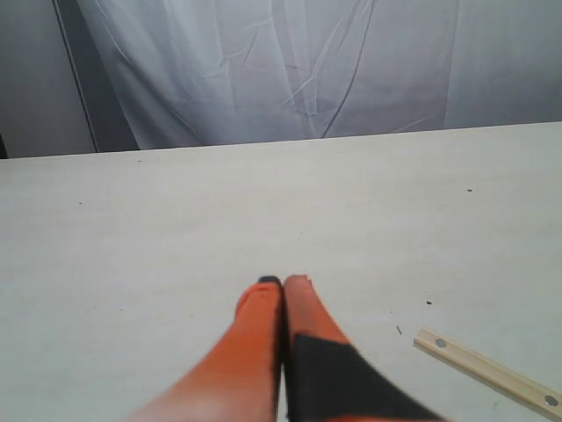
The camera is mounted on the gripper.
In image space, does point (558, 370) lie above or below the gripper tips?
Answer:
Below
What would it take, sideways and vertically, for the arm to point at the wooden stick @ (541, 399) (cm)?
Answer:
Right: 17.6 centimeters, then down: 16.3 centimeters
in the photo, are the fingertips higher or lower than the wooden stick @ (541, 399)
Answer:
Higher
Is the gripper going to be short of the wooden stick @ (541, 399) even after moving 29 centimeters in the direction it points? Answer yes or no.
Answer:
No
